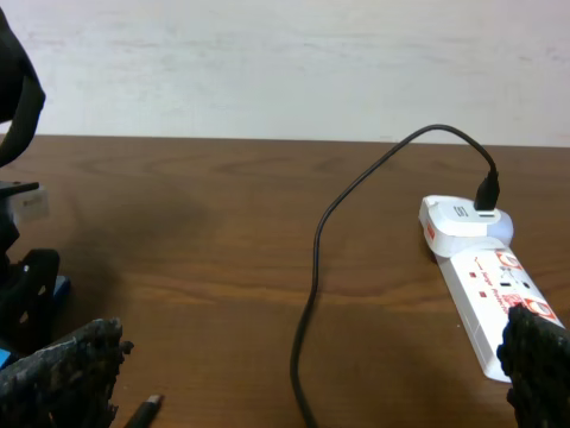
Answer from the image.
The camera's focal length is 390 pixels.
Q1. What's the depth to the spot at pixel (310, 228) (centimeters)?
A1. 40.7 centimeters

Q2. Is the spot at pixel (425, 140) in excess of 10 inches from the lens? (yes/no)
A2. yes

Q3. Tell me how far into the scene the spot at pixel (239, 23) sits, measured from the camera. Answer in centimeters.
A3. 51.8 centimeters

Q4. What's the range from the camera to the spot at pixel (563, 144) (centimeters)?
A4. 56.5 centimeters

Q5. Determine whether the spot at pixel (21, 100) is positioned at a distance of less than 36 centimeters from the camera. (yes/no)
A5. yes

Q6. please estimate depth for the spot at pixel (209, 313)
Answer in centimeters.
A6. 31.3 centimeters

